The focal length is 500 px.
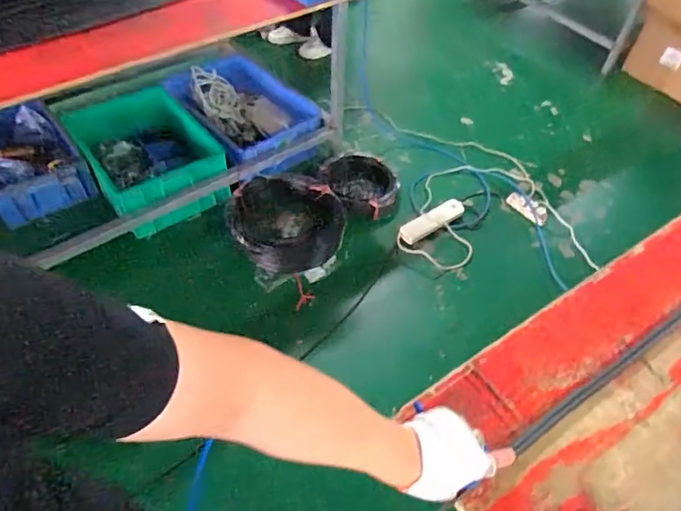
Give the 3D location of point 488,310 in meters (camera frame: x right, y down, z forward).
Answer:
(0.499, 0.188, 1.657)

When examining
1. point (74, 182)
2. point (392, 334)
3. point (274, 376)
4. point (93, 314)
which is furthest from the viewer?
point (74, 182)

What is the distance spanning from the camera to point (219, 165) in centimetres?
186.3

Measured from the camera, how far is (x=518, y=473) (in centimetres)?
63.4

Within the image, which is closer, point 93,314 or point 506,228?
point 93,314

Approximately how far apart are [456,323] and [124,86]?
5.648 ft

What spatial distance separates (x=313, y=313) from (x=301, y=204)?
42.2cm

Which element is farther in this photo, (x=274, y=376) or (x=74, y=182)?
(x=74, y=182)

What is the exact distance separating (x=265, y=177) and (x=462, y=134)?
1.220 meters

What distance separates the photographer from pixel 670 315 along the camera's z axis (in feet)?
2.615

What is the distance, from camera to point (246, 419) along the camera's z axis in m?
0.412

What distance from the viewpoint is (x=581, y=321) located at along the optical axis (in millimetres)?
793

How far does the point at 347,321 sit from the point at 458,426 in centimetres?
111.1

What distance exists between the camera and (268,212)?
1.867 metres

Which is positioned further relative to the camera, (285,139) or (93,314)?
(285,139)

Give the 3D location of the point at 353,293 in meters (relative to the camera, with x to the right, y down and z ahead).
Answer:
(0.048, 0.134, 1.735)

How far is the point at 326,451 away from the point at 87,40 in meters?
1.303

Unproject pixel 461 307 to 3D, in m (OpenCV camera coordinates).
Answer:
(0.416, 0.180, 1.682)

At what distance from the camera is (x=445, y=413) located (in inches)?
23.41

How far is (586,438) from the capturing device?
26.40 inches

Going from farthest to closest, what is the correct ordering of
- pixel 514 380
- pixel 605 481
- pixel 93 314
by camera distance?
pixel 93 314, pixel 514 380, pixel 605 481

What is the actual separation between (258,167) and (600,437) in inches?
59.89

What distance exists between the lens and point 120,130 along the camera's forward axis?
2129mm
